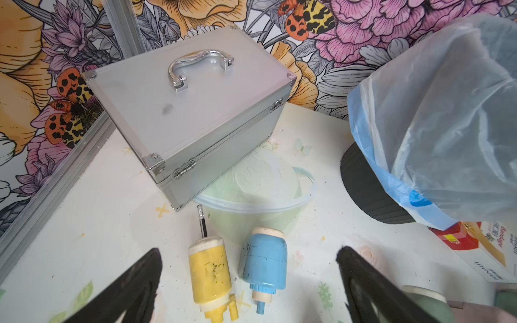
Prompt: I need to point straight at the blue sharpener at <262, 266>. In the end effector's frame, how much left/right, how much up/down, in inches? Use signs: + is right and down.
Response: (+0.5, +5.1)

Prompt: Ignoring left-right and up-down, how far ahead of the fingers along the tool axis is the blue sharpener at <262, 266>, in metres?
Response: 0.082

